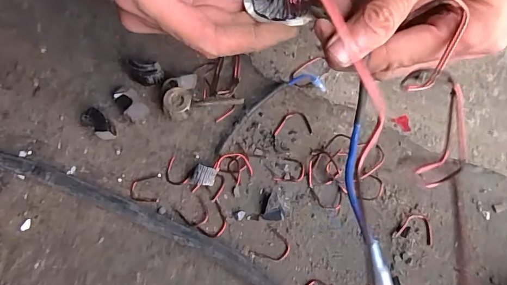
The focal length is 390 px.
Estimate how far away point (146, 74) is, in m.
0.307
